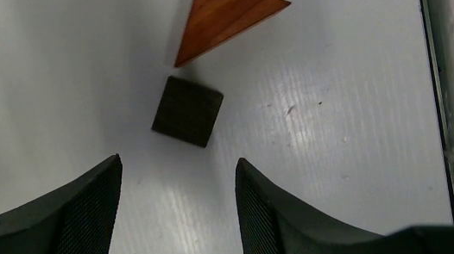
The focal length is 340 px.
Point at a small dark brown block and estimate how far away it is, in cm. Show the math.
Location: (190, 105)
Endpoints: (160, 102), (215, 121)
Apparent size = sqrt((215 - 160)**2 + (121 - 102)**2) = 58 px
Real size ~ 2.9 cm
Distance from the camera = focal length * real size / apparent size = 340 * 2.9 / 58 = 17.0 cm
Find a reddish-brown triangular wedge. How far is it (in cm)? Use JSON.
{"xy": [227, 9], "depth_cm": 14.8}
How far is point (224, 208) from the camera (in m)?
0.194
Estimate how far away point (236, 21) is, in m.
0.149
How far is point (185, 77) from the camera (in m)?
0.182
